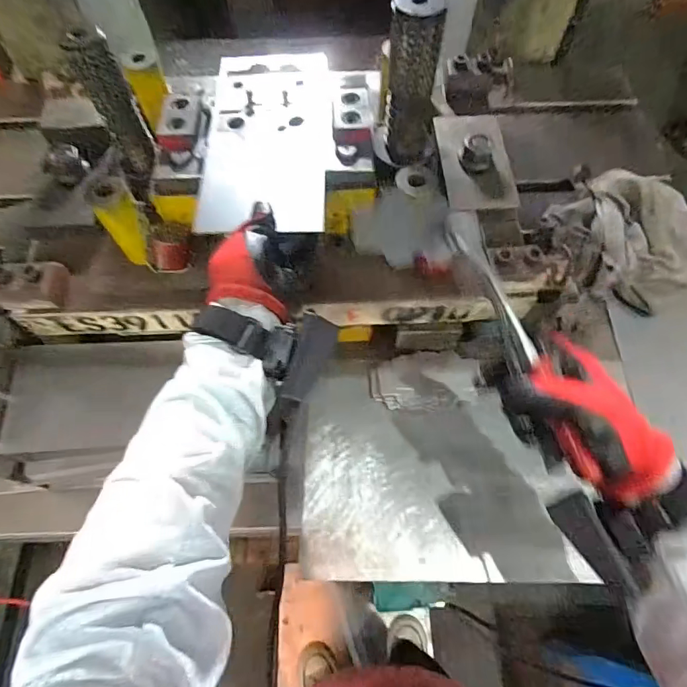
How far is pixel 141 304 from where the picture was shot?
19.68 inches

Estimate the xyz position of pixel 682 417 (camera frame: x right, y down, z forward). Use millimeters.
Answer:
(423, 93, 562)

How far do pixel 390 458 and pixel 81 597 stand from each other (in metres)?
0.372

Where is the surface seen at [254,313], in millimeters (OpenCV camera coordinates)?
(-65, -22, 331)

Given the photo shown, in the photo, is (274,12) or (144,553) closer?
(144,553)

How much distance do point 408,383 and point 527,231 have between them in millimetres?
336

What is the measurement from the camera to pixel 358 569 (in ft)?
1.613

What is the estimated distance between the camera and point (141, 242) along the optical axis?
1.574 feet

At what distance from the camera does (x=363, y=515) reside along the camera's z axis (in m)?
0.519

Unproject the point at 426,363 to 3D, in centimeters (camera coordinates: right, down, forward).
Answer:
(10.3, 2.4, 56.0)

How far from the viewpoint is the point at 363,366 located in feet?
1.893

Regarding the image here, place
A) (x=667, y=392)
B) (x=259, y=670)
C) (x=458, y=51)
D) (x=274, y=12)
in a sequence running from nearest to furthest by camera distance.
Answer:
(x=667, y=392) → (x=458, y=51) → (x=259, y=670) → (x=274, y=12)

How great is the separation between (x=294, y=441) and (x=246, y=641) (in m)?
0.862

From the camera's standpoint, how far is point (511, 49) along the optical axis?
817 mm

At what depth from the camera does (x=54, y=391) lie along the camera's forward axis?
523 millimetres

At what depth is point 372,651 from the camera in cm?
113.1

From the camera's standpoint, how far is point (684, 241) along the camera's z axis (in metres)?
0.629

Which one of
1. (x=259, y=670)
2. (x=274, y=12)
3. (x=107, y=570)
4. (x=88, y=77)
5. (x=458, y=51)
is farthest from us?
(x=274, y=12)

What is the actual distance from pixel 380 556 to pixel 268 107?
512 mm

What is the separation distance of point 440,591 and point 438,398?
85.0cm

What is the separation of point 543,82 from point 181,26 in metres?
1.549

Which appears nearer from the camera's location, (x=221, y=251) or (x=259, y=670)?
(x=221, y=251)

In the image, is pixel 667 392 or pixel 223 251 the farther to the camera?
pixel 667 392
